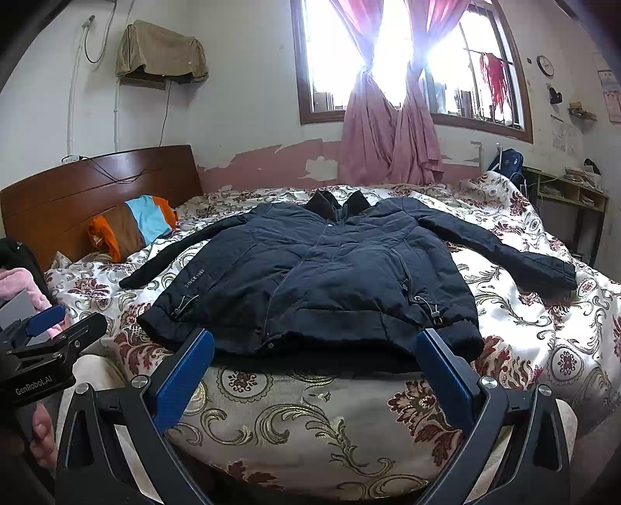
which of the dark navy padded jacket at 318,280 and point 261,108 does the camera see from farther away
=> point 261,108
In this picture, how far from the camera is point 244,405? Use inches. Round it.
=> 10 in
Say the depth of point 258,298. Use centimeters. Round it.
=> 32 cm
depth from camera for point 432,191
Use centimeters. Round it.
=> 113 cm
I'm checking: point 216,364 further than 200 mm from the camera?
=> yes
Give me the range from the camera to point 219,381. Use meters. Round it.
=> 0.28 m
